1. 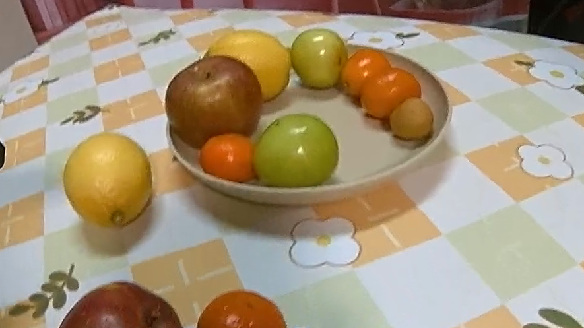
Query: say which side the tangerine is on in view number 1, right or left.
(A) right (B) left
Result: (A) right
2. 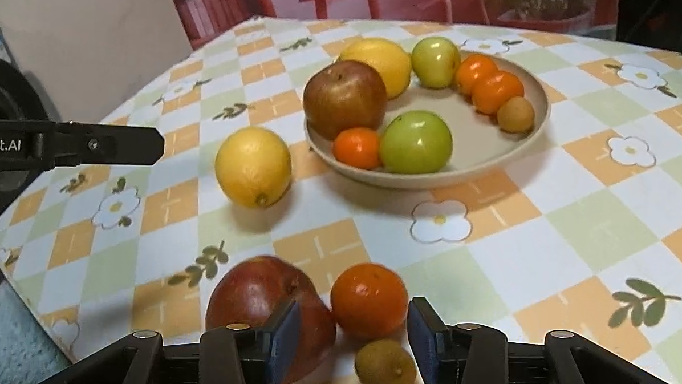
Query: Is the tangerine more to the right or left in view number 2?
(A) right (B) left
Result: (A) right
